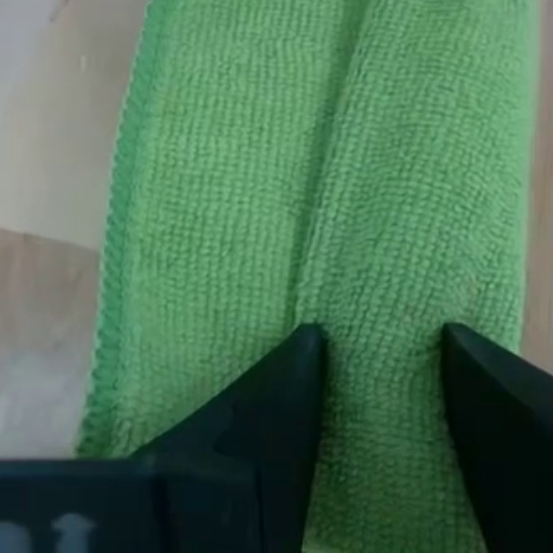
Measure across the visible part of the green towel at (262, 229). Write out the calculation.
Real size ≈ 8.1 cm
Edge pixels: (109, 211), (522, 261)
Size in pixels = √((522 - 109)² + (261 - 211)²) = 416 px
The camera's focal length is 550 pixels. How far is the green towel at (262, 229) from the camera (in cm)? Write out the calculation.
Distance from the camera = focal length · real size / size in pixels = 550 · 8.1 / 416 = 10.7 cm
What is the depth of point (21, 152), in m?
0.11
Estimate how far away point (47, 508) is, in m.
0.04
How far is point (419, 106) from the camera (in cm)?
11.2
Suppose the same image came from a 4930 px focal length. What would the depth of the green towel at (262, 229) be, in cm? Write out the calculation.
Distance from the camera = focal length · real size / size in pixels = 4930 · 8.1 / 416 = 96.0 cm
